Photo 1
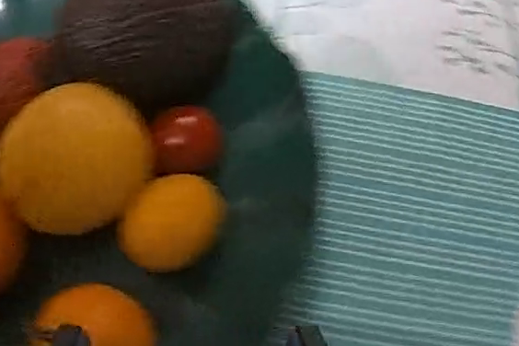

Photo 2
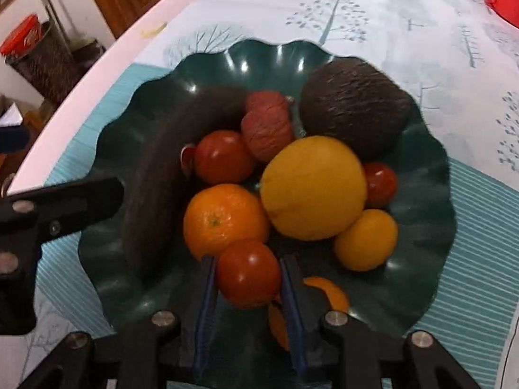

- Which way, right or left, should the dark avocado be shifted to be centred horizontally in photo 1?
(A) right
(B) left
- (A) right
